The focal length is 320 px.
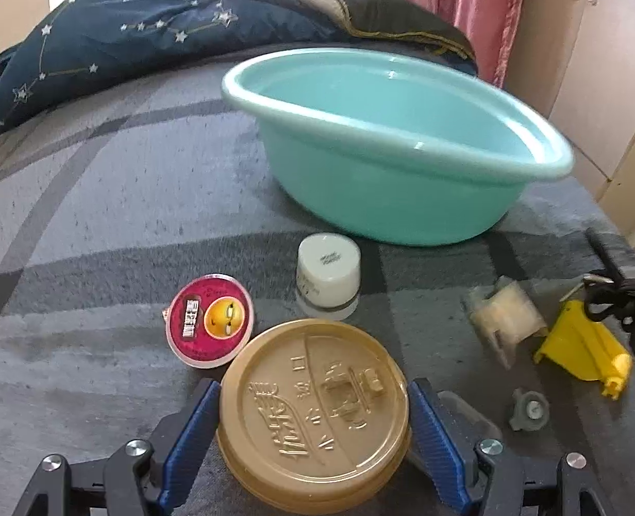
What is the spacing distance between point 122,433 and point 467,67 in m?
0.97

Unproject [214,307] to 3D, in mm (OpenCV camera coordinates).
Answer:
(-49, 23, 144)

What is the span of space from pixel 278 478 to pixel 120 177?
298 mm

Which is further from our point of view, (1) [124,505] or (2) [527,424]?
(2) [527,424]

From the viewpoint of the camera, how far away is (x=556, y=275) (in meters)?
0.20

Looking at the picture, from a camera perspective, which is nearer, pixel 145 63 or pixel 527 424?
pixel 527 424

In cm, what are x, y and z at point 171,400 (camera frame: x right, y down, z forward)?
(-7.2, 6.7, 13.1)

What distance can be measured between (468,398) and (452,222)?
101 millimetres

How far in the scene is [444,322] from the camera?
0.560ft

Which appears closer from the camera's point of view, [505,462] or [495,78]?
[505,462]

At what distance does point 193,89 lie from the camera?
440mm

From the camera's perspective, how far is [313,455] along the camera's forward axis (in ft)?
0.30

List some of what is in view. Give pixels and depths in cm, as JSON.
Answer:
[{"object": "white jar", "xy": [328, 274], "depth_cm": 15.4}, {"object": "translucent packet", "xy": [505, 316], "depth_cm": 15.5}, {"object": "grey cap", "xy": [529, 408], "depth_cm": 12.2}, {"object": "red capsule", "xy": [209, 320], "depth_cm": 14.1}, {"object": "round gold lid", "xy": [311, 414], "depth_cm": 10.4}]

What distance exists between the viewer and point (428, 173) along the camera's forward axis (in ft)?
0.46

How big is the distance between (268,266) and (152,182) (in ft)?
0.51

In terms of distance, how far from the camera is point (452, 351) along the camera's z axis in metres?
0.16

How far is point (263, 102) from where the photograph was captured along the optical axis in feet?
0.48

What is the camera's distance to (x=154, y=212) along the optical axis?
227mm
